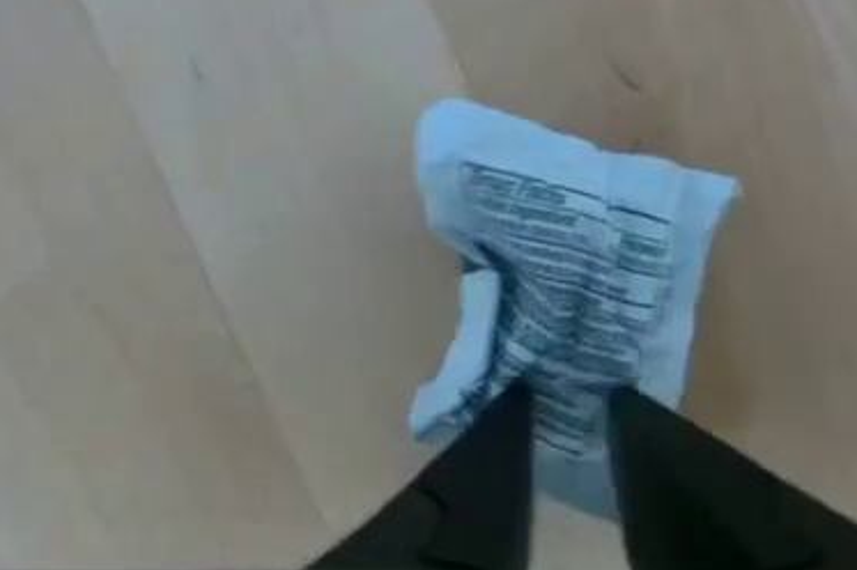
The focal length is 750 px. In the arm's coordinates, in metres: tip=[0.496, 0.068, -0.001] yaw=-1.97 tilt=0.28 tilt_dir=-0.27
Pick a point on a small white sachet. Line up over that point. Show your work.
Small white sachet: at (566, 288)
Going straight down, the gripper lands at: (566, 413)
Offset right in the image: about -0.001 m
Offset up in the image: about 0.019 m
Image right, in the arm's axes = (cos(yaw), sin(yaw)) = (cos(-1.97), sin(-1.97)) = (-0.389, -0.921)
Image up, in the arm's axes = (-sin(yaw), cos(yaw)) = (0.921, -0.389)
Move = offset right * image right + offset up * image up = -0.001 * (-0.389, -0.921) + 0.019 * (0.921, -0.389) = (0.018, -0.006) m
Target = tip + move = (0.496, 0.068) + (0.018, -0.006) = (0.514, 0.062) m
Distance to move = sqrt(0.018^2 + (-0.006)^2) = 0.019 m
Lined up already (within 0.02 m)? 0.019 < 0.02, so yes
